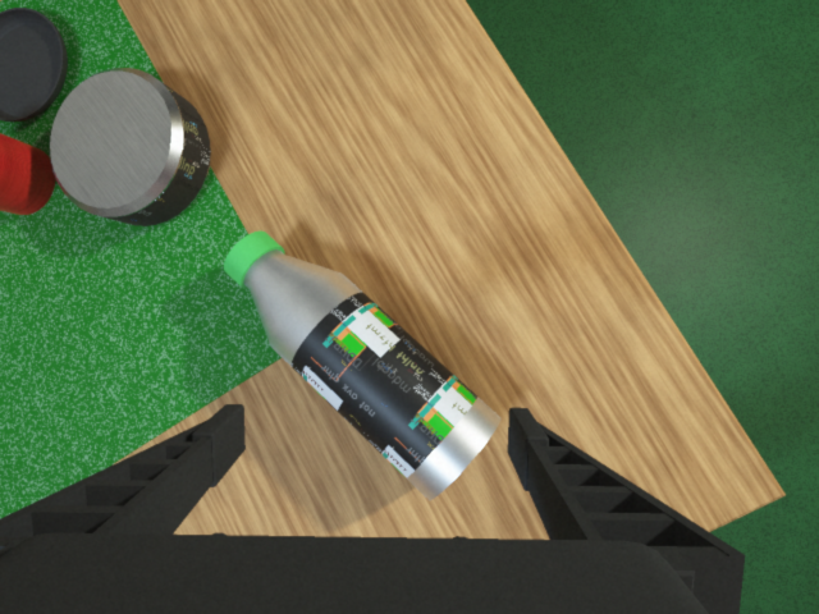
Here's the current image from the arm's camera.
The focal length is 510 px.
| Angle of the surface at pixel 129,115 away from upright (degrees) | 90 |
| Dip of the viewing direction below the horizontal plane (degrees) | 79 |
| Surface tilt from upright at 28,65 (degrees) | 90 |
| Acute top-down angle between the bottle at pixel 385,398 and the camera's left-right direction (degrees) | 42 |
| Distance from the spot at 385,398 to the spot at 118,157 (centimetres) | 20.0 |
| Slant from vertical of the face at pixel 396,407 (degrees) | 87 |
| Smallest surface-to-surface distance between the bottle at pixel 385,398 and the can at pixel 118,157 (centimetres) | 5.8 |
